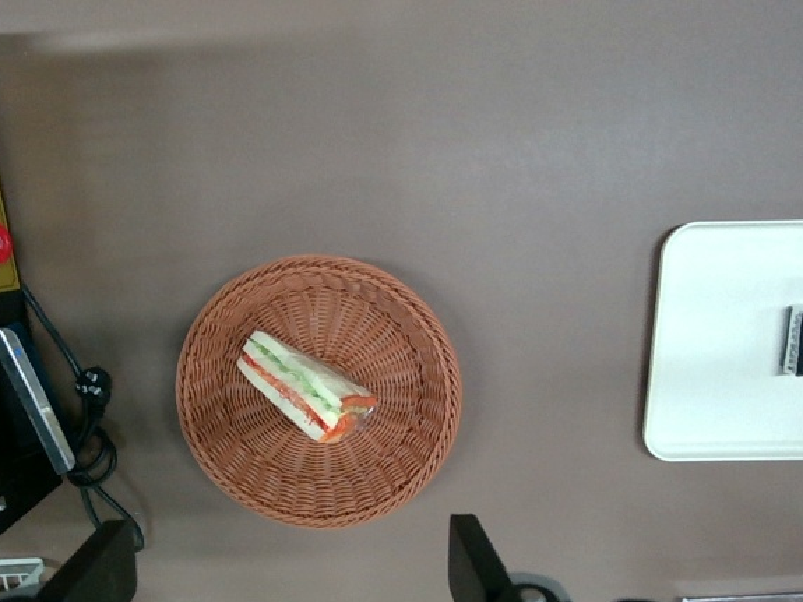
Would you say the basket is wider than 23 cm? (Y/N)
Y
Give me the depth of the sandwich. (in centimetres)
50.6 cm
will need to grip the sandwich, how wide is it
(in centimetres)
5.9 cm
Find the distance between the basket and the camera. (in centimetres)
56.2 cm
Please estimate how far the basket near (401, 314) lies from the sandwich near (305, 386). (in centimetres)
12.9 cm
